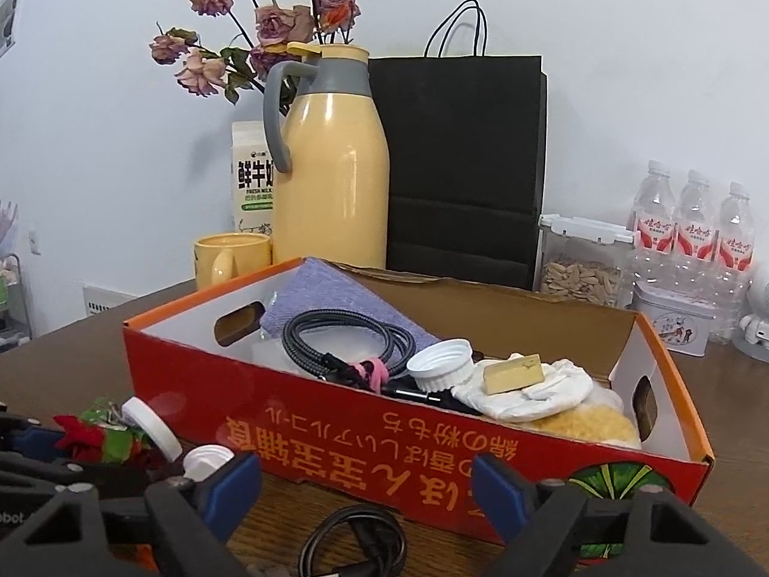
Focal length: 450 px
<question>Could you tell me the width of the white lid at (x=442, y=365)? I need it in m. No need to be exact. Answer in a sentence.</question>
<answer>I'd say 0.04 m.</answer>
<question>What is the Euclidean distance between the box at (x=681, y=318) and the white cloth at (x=566, y=384)? I need it in m. No need to be exact. Tell me briefly.</question>
<answer>About 0.35 m apart.</answer>
<question>Depth to the white cloth at (x=566, y=384), please. I need it in m. No need to be exact. Tell me briefly.</question>
<answer>0.22 m or so.</answer>
<question>If I'm looking through this camera, how far away is the box at (x=681, y=318)? I need it in m. No need to be exact. Answer in a sentence.</question>
<answer>I'd estimate 0.44 m.</answer>
<question>What distance is the white lid at (x=442, y=365) from the camera at? I need it in m. No need to be exact. Tell me briefly.</question>
<answer>Roughly 0.26 m.</answer>
